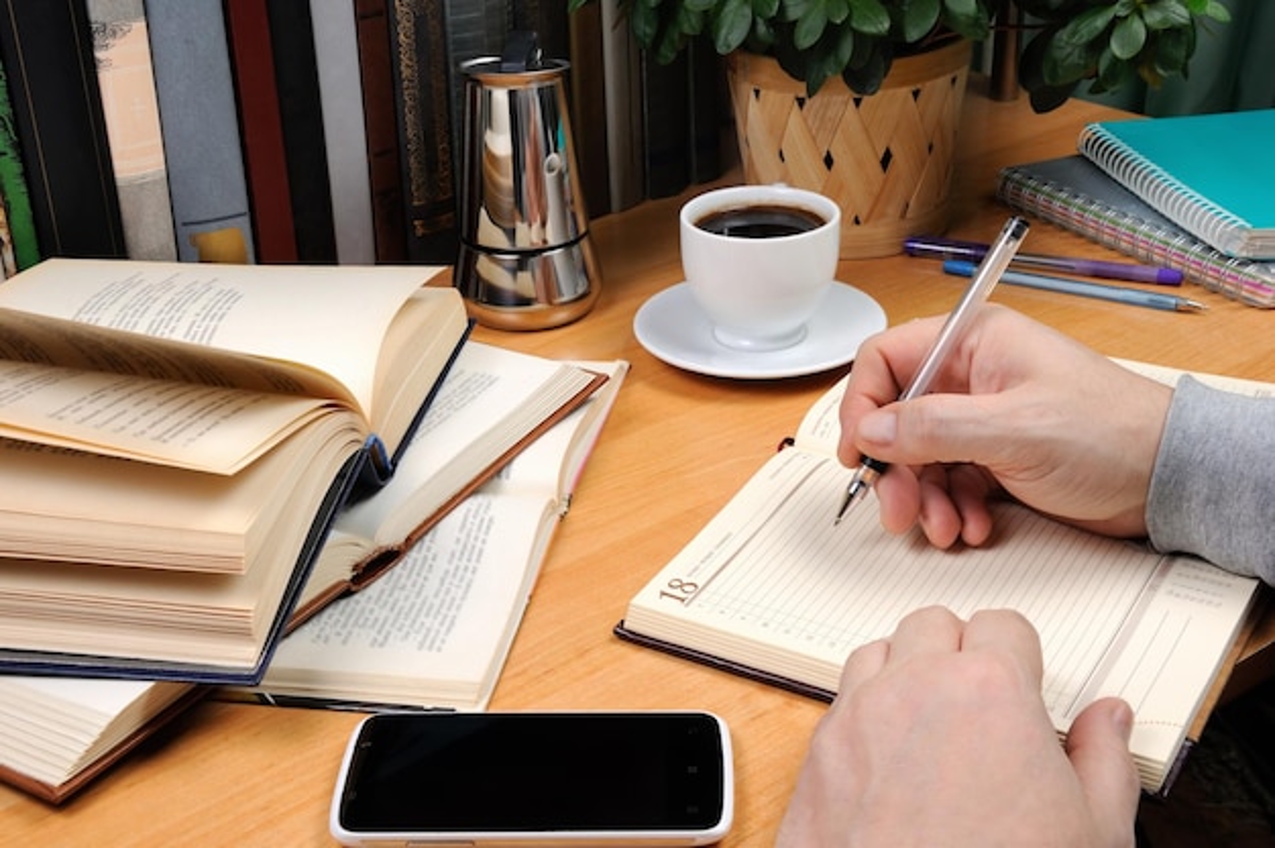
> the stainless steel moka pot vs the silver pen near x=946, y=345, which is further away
The stainless steel moka pot
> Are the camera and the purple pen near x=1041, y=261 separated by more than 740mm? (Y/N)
Y
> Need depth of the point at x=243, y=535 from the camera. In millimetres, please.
735mm
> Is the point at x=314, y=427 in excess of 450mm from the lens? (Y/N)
Y
